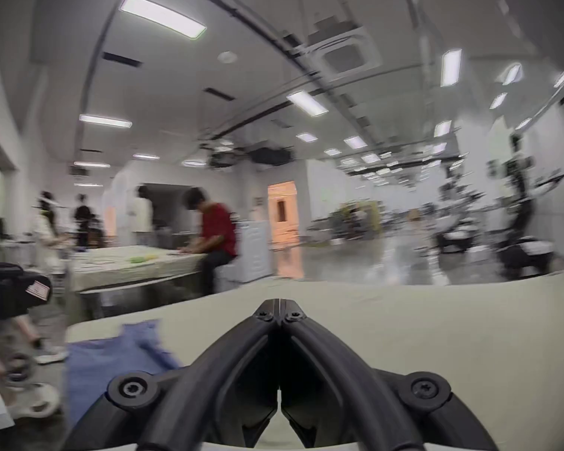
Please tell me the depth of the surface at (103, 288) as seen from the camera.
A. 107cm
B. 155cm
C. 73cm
A
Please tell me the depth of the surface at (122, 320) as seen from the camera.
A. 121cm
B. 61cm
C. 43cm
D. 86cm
B
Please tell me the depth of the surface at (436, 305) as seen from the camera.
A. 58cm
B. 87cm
A
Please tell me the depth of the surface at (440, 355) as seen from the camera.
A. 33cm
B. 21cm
A
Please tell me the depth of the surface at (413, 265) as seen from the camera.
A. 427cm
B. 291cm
B
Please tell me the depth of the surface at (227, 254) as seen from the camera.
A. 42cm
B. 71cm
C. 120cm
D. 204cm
D
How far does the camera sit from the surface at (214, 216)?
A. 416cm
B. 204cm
B
